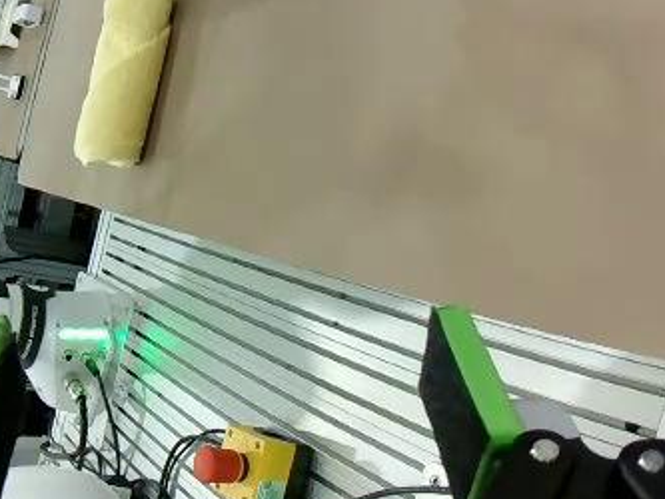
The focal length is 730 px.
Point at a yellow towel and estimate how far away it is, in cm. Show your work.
Location: (112, 128)
Endpoints: (92, 65), (159, 80)
Size in pixels = √((159 - 92)² + (80 - 65)²) = 69 px
True size ≈ 7.6 cm
Distance = focal length × true size / size in pixels = 730 × 7.6 / 69 = 80.4 cm
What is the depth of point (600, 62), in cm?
35.2
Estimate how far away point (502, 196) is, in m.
0.392
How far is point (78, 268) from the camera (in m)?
2.166
